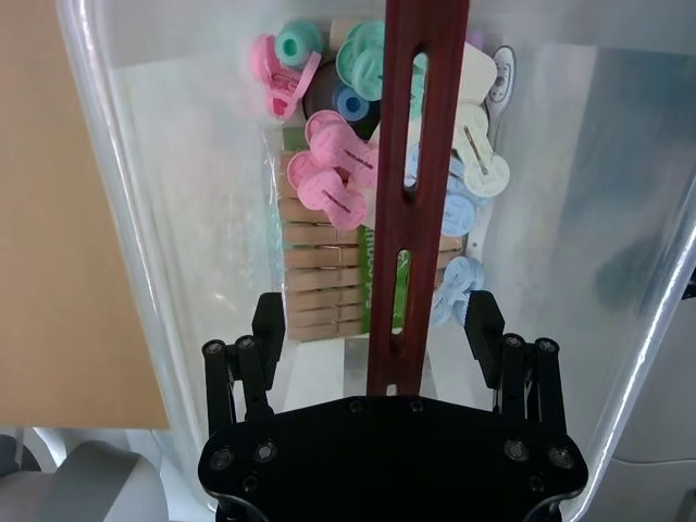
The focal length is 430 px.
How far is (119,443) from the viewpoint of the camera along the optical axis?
610mm

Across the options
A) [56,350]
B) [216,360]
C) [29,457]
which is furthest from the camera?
[29,457]

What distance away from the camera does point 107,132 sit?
0.446ft

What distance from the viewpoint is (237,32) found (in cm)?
24.1

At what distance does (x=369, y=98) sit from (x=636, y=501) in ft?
5.072

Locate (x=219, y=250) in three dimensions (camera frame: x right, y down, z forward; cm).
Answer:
(-9.0, -0.8, 30.3)

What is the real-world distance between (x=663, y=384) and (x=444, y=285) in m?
1.039

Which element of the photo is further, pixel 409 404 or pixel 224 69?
pixel 224 69

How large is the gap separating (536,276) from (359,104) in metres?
0.178

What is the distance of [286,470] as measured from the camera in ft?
0.347

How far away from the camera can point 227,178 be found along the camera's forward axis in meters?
0.281

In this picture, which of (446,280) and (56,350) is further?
(56,350)

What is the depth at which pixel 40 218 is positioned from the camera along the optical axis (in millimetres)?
357

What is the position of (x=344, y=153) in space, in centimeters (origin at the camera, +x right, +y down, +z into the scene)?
(-0.1, -6.2, 24.5)

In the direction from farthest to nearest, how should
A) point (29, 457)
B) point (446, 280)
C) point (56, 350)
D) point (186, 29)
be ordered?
point (29, 457)
point (56, 350)
point (446, 280)
point (186, 29)

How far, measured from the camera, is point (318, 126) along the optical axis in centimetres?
25.1

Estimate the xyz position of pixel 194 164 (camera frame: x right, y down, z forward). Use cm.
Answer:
(-9.7, -6.2, 27.3)

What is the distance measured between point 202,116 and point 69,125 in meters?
0.135

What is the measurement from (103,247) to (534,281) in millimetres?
354

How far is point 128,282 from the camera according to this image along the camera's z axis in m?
0.383

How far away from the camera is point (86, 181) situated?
339 millimetres

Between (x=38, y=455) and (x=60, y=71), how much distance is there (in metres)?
0.581

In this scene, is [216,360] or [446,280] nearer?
[216,360]
